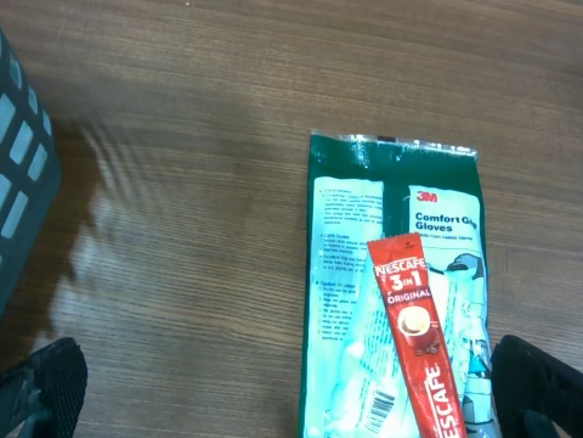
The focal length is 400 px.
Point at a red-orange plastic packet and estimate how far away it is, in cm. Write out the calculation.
Position in the image: (396, 251)
Endpoints: (396, 344), (441, 333)
Span in pixels = √((441 − 396)² + (344 − 333)²) = 46 px
Real span ≈ 2.6 cm
Distance = focal length × real span ÷ span in pixels = 400 × 2.6 ÷ 46 = 22.6 cm
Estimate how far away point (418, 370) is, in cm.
21.8
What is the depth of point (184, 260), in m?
0.275
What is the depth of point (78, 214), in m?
0.278
